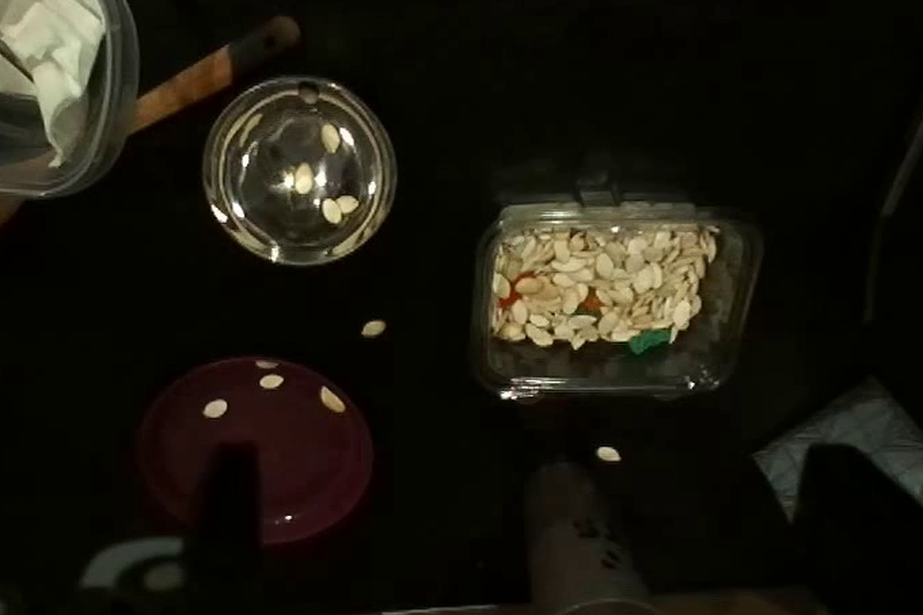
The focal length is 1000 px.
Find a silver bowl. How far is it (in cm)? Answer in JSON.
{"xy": [265, 167], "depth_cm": 64.1}
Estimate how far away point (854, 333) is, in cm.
75.0
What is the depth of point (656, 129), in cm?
66.5
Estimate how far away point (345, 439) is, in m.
0.816
